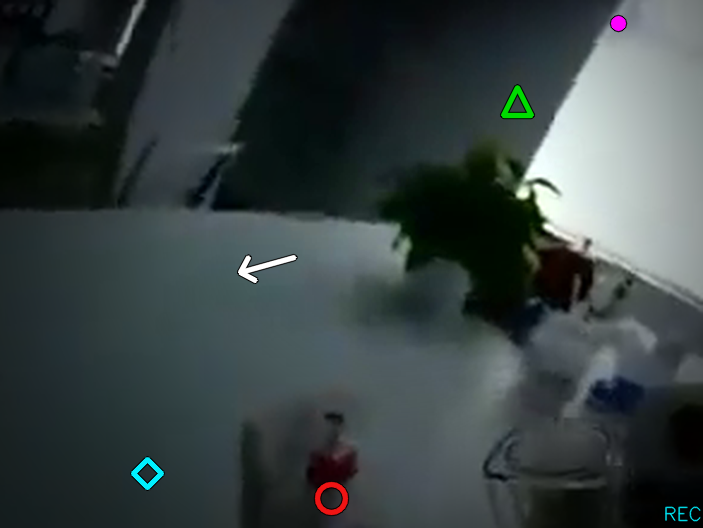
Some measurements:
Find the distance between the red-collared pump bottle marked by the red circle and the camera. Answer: I'd say 0.32 m.
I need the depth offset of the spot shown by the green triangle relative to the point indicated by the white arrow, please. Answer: Something like 1.53 m.
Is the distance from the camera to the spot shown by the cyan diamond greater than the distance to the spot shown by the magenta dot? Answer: No
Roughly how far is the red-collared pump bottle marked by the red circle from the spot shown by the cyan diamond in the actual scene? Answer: Straight line: 0.22 m.
